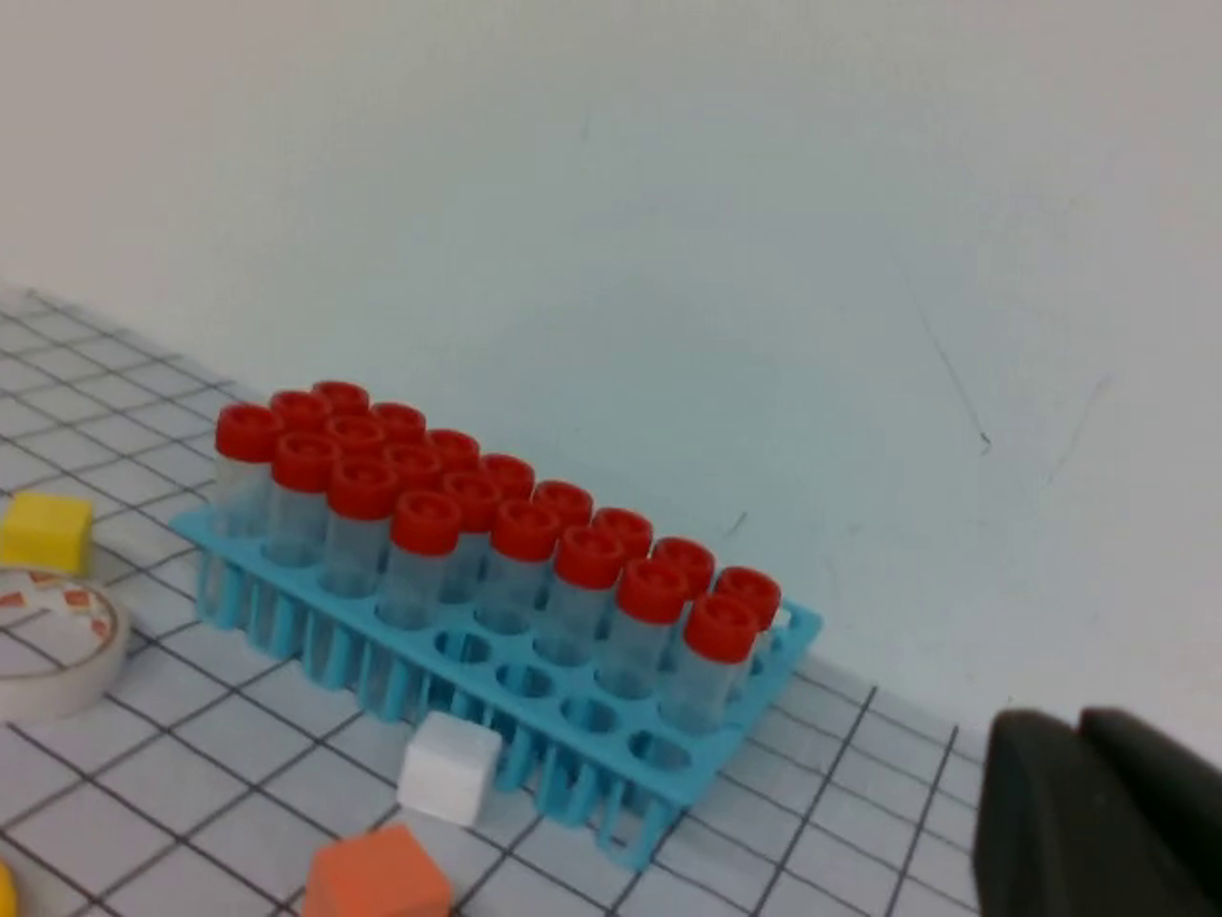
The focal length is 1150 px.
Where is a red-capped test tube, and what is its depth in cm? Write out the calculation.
Position in the image: (426, 524)
Endpoints: (409, 627), (431, 493)
Span in the image = sqrt((431 - 409)^2 + (627 - 493)^2) = 136 px
Physical span: about 5.9 cm
Distance = focal length * physical span / span in the image = 1150 * 5.9 / 136 = 49.9 cm
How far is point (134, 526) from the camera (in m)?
0.59
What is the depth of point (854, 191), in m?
0.58
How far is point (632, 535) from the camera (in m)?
0.50
